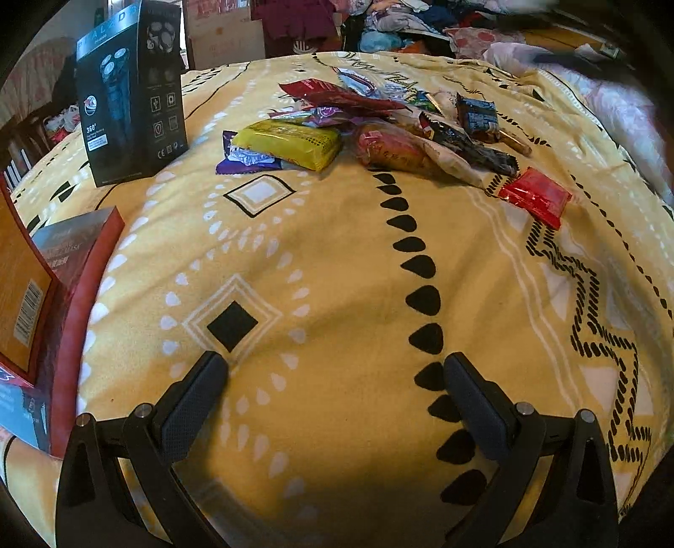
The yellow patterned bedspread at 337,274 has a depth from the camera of 12.1 cm.
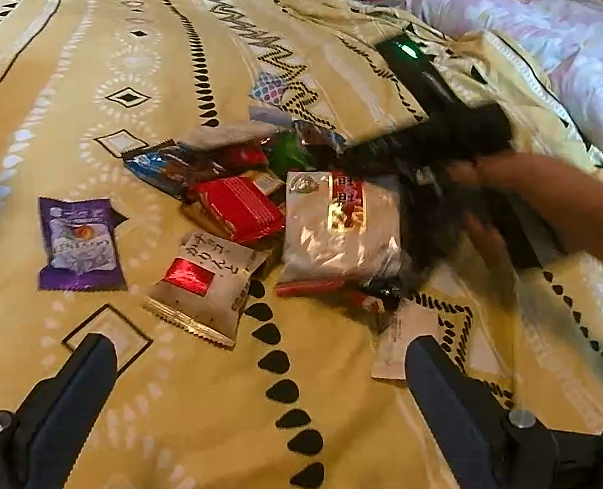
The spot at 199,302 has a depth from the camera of 22.0 cm.
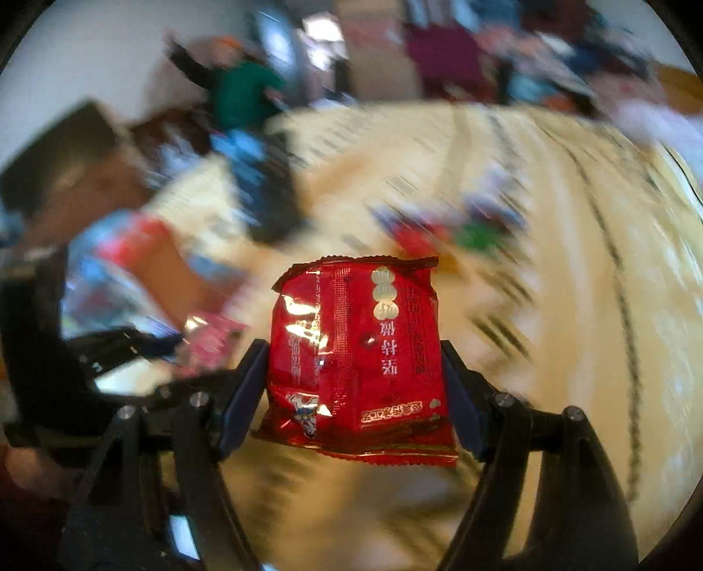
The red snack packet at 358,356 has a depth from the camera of 9.7 cm.
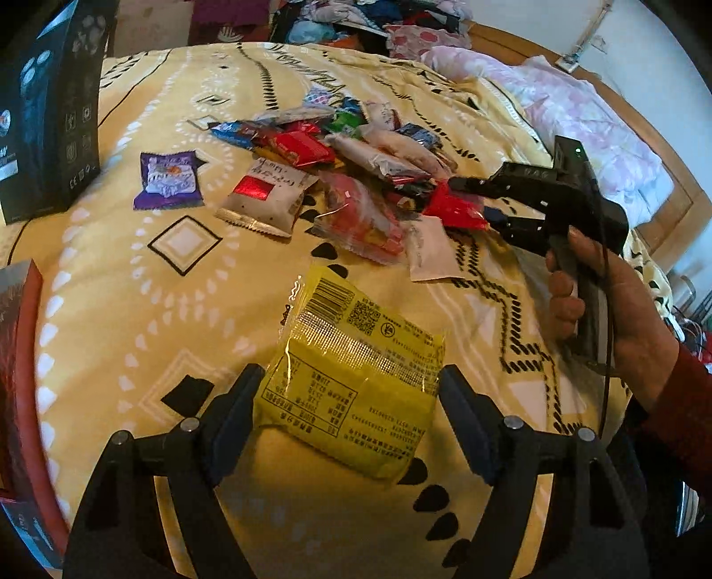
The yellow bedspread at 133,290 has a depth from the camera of 11.1 cm.
